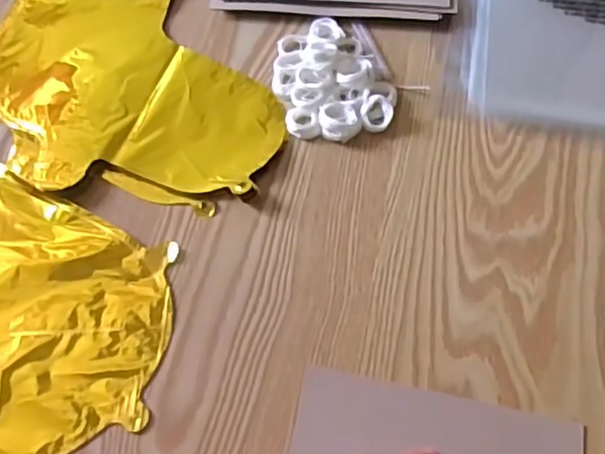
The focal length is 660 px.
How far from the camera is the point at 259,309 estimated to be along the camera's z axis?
44.0 cm

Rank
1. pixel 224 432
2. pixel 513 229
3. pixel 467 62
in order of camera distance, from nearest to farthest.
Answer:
pixel 224 432 → pixel 513 229 → pixel 467 62

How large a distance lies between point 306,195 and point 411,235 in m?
0.08

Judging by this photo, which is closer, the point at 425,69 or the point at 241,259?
the point at 241,259

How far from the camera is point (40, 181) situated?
489mm

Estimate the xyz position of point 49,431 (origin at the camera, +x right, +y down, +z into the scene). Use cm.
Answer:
(-15.2, 12.1, 41.5)

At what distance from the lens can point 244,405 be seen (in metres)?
0.41

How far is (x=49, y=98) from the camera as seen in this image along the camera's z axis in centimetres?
52.9

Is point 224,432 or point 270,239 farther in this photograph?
point 270,239

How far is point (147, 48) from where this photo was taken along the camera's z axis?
54.7 centimetres

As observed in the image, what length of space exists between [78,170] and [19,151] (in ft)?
0.19

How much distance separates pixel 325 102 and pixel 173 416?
9.60 inches

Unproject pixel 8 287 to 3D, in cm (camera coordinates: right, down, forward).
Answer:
(-19.9, 3.9, 46.0)

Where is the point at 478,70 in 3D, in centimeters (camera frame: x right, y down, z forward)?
(14.1, -12.5, 51.2)

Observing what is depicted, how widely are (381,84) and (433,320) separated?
188mm

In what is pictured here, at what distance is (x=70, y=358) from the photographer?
1.422 ft

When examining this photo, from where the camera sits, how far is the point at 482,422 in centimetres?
39.8

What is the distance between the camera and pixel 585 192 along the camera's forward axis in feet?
1.52

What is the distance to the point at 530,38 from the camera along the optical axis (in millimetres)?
529

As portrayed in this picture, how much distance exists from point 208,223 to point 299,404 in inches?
5.53

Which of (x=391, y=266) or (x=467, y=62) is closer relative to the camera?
(x=391, y=266)

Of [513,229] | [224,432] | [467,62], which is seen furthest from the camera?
[467,62]

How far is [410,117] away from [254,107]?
0.12 metres
